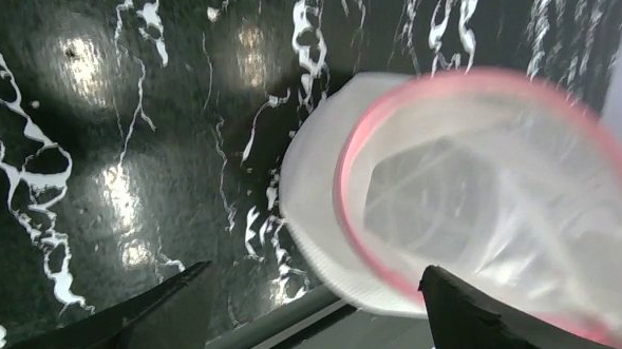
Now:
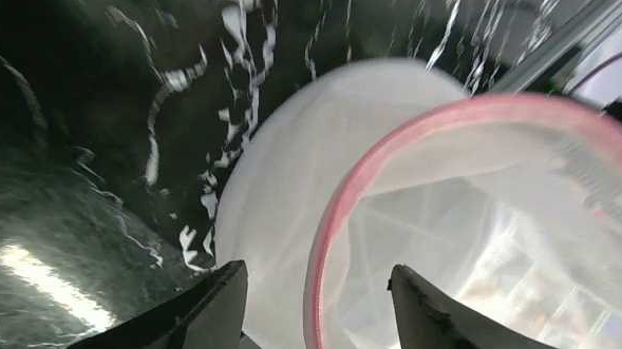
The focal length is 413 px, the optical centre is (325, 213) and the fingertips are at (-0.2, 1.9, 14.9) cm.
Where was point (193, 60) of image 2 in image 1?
[283, 94]
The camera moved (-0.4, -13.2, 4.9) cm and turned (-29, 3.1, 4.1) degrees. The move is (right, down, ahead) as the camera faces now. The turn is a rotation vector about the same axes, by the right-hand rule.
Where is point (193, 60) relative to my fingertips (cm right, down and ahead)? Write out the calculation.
In image 1: (283, 94)
Lens distortion: small
Corrected for the turn = (283, 94) rotated by (29, -3.1, -4.1) degrees = (219, -197)
Parallax in y = -197 - 60 = -257 px
Pixels from centre = -197 - 213 = -410 px
Depth = (focal length · move down - pixels from centre · move ahead) / parallax = (413 · (-13.2) - (-410) · 4.9) / (-257) = (-5451.6 - (-2009)) / (-257) = -3442.6 / (-257) = 13.4 cm
Right of the camera = (x - centre x) · depth / focal length = (193 - 325) · 13.4 / 413 = -4.3 cm
Down from the camera = (y - centre y) · depth / focal length = (60 - 213) · 13.4 / 413 = -5.0 cm
Offset = (right, down, depth) - fingertips = (-4.3, -5.0, 13.4) - (-0.2, 1.9, 14.9) = (-4.1, -6.9, -1.5) cm
Would the fingertips close on that exact spot? no
